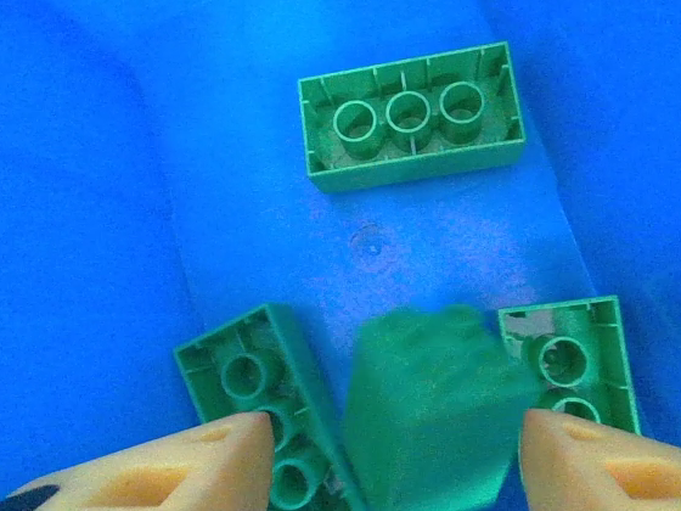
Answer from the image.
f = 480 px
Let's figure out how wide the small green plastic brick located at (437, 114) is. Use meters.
It's about 0.036 meters across.
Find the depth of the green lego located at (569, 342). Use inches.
It's about 5.0 inches away.
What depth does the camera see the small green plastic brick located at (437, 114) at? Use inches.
Roughly 5.6 inches.
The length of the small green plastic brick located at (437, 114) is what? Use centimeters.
That's around 6.4 centimeters.
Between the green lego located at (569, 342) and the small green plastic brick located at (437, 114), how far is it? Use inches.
It comes to 3.0 inches.
